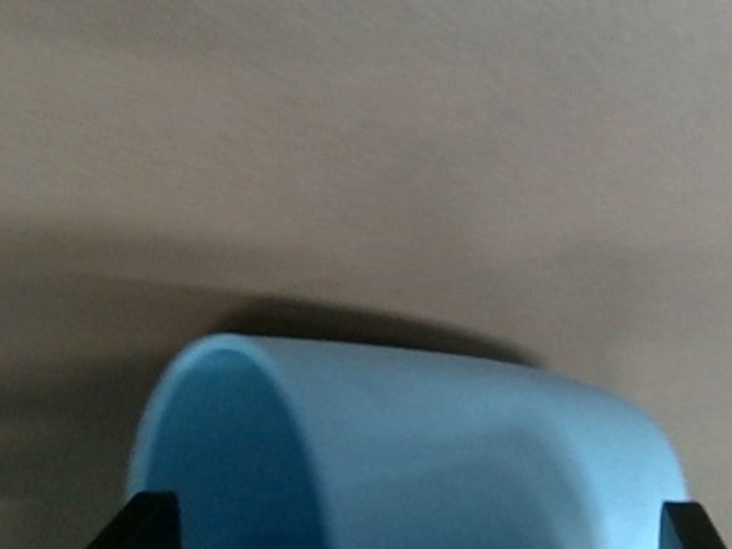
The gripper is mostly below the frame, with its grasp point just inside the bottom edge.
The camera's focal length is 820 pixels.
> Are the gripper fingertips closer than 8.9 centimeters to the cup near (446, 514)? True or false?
True.
